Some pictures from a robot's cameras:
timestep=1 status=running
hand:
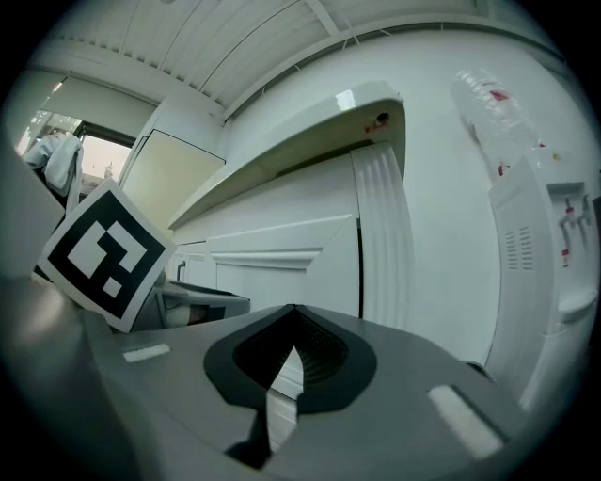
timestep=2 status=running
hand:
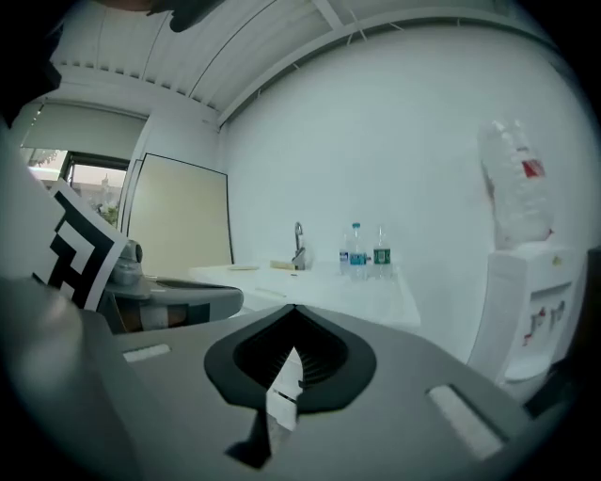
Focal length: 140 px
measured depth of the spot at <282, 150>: 97.9 cm
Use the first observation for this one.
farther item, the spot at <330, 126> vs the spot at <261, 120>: the spot at <261, 120>
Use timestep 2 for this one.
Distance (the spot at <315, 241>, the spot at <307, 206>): 22.0 cm
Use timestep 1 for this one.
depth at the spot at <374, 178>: 13.9 cm
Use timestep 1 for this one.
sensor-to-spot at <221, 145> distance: 163.2 cm
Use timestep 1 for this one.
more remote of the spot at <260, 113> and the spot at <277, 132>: the spot at <260, 113>
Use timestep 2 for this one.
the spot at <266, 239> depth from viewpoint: 105.3 cm
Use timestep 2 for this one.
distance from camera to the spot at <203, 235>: 115.7 cm
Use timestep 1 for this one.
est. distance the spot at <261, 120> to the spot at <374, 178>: 167.7 cm
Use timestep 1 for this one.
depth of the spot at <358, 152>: 15.2 cm
